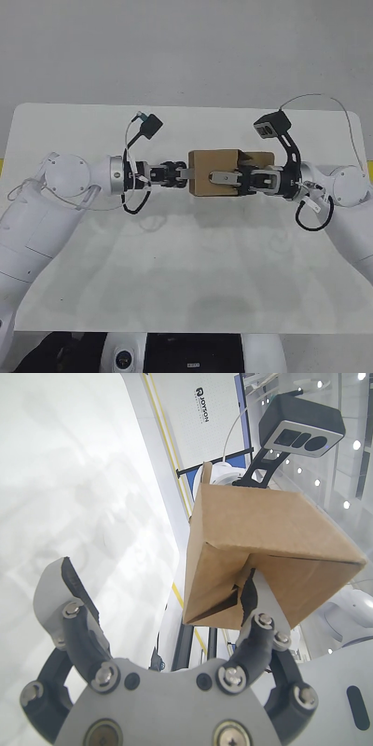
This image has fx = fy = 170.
Operator: Report the depth value at the surface at column 310, row 672. Answer in m.
Robot: 0.364 meters
Operator: Which lies at the greater depth: the surface at column 264, row 565 or the surface at column 57, row 550?
Robot: the surface at column 57, row 550
Operator: The surface at column 278, row 667 closer than the surface at column 174, row 503? Yes or no?
Robot: yes
Operator: does the surface at column 187, row 472 sit further than 2.2 meters away from the lens
Yes or no?
Robot: yes
Operator: Work out how far the surface at column 162, row 417 is from the camera's viewpoint. Answer in m.
Robot: 2.357 meters
Operator: Measure the surface at column 264, row 565 to the surface at column 162, row 417, straight line. Answer in m.
Robot: 3.062 meters
